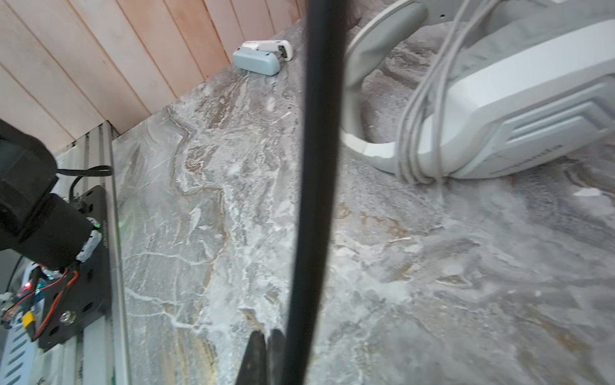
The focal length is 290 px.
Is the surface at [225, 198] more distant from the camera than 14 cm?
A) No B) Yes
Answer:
B) Yes
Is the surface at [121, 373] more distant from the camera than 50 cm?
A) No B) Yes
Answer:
A) No
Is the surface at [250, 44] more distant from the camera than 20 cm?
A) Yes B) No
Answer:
A) Yes
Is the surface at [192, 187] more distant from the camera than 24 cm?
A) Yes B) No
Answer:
A) Yes
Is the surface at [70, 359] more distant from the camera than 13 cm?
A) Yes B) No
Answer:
A) Yes
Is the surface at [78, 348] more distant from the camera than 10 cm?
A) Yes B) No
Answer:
A) Yes
